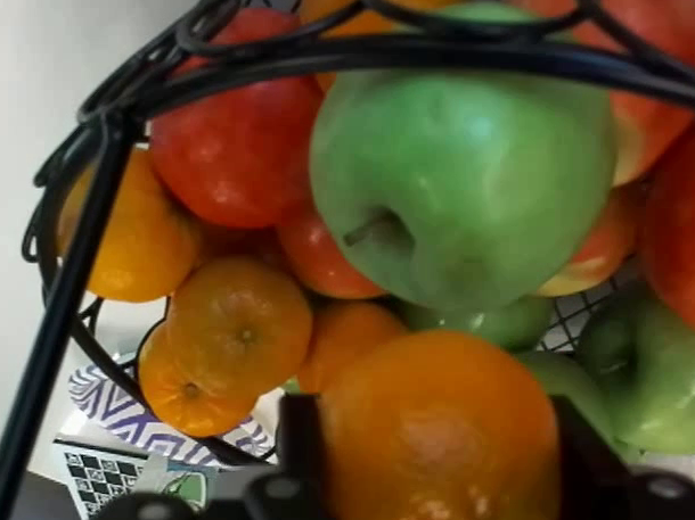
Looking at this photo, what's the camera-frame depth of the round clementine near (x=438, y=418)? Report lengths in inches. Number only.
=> 5.8
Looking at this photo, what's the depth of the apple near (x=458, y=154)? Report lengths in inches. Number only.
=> 7.0
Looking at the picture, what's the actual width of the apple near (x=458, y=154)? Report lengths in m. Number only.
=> 0.069
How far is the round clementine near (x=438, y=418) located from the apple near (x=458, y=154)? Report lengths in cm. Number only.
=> 6.4
